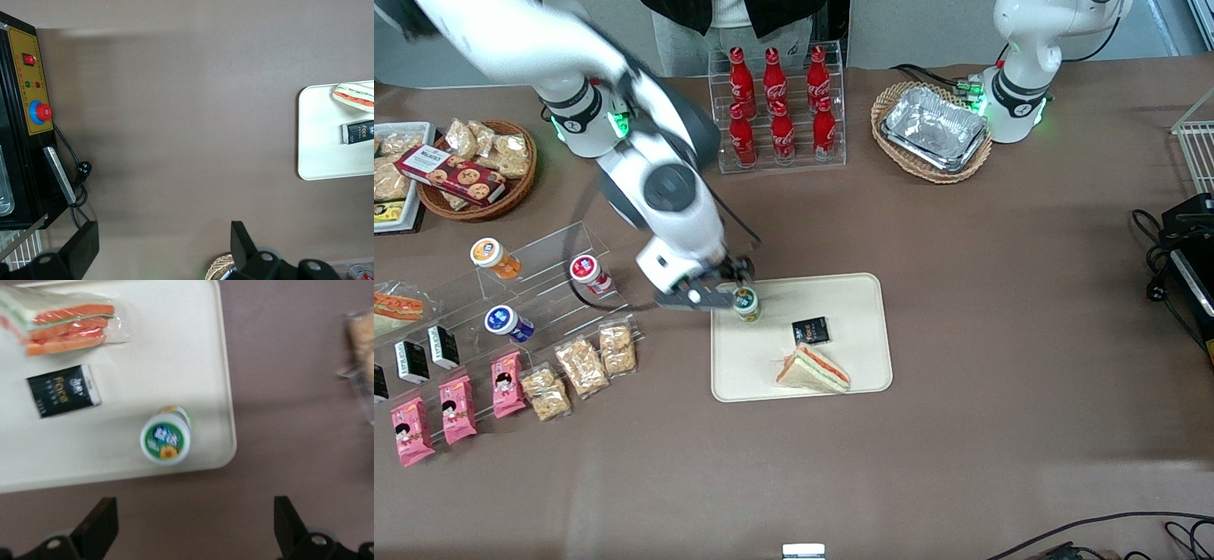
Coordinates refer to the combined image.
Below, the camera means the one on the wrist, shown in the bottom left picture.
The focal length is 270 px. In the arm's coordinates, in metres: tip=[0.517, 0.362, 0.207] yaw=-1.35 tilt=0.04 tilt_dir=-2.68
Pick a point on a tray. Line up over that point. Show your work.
Tray: at (191, 322)
Going straight down, the gripper lands at: (207, 417)
Offset right in the image ≈ -0.018 m
Offset up in the image ≈ 0.130 m
Image right, in the arm's axes = (cos(yaw), sin(yaw)) = (cos(-1.35), sin(-1.35)) = (0.219, -0.976)
Image up, in the arm's axes = (-sin(yaw), cos(yaw)) = (0.976, 0.219)
Move = offset right · image right + offset up · image up = -0.018 · (0.219, -0.976) + 0.130 · (0.976, 0.219) = (0.123, 0.046) m
Goal = tip + move = (0.517, 0.362) + (0.123, 0.046) = (0.640, 0.408) m
Length of the move = √(0.123² + 0.046²) = 0.131 m
Lined up to begin with (within 0.02 m)? 0.131 ≥ 0.02, so no
